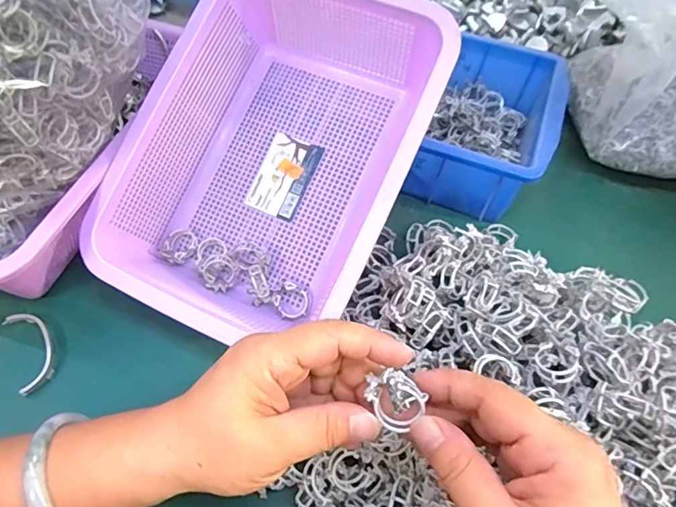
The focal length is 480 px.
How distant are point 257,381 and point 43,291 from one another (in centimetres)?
22.5

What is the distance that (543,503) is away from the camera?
190 millimetres

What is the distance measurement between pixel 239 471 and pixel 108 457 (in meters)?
0.06

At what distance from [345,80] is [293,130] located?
0.219 ft

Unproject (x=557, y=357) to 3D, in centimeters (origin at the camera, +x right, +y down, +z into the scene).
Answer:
(13.6, 6.5, 31.0)

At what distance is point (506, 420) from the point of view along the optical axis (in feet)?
0.67

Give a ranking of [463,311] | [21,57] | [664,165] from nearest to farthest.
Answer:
[21,57], [463,311], [664,165]

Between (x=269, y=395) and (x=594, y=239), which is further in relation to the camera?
(x=594, y=239)

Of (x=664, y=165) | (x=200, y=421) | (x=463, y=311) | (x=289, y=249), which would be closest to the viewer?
(x=200, y=421)

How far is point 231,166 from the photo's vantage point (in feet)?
1.30

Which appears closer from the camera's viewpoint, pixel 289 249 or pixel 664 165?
pixel 289 249

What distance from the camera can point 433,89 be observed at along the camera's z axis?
0.32 meters

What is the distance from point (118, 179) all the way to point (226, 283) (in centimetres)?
11.0

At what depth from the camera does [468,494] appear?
0.659 feet

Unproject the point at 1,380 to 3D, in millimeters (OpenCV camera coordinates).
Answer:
(-233, 88, 310)

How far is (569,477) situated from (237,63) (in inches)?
14.27

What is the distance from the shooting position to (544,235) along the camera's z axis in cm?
44.7

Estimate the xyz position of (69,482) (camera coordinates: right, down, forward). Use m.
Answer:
(-0.123, 0.105, 0.208)

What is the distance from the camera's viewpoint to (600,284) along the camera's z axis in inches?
13.11

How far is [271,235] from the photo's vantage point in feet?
1.25

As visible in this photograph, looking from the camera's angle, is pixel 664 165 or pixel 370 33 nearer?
pixel 370 33

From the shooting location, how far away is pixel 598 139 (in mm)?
463

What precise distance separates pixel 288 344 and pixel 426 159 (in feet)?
0.82
